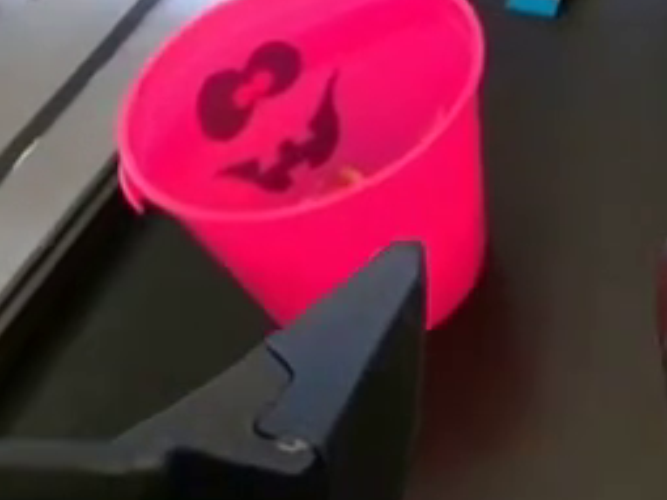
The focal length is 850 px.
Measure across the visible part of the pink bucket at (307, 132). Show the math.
Physical size ≈ 13.9 cm
Edge pixels: (116, 141), (479, 146)
Size in the image = √((479 - 116)² + (146 - 141)²) = 363 px
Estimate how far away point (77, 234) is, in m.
0.438
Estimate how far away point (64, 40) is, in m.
2.211
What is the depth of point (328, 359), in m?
0.071
